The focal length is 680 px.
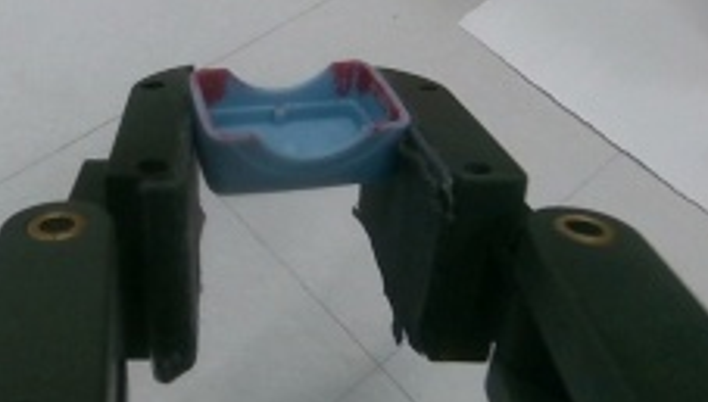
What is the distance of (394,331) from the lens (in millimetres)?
150

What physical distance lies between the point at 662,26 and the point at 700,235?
7.6 cm

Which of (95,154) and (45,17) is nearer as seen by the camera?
(95,154)

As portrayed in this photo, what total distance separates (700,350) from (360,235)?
0.10 m

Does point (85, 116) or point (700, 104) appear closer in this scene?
point (85, 116)

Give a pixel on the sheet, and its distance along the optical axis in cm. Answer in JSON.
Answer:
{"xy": [703, 98], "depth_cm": 20.9}

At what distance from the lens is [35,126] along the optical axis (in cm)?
16.4

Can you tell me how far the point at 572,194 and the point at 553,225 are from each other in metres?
0.10

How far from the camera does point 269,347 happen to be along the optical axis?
0.14 m

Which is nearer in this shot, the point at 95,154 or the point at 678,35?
the point at 95,154

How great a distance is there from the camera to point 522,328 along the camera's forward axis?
0.09 meters

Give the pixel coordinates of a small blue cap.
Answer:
[294,138]

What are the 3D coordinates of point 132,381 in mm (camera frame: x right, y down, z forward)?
(-45, 37, 134)

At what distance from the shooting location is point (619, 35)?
21.9cm

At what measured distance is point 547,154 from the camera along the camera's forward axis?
188mm

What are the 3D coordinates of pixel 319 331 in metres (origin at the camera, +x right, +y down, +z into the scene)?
(-0.008, 0.028, 0.148)

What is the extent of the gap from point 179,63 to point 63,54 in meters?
0.03

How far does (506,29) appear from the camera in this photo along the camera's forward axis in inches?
8.40

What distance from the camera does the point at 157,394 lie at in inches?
5.26
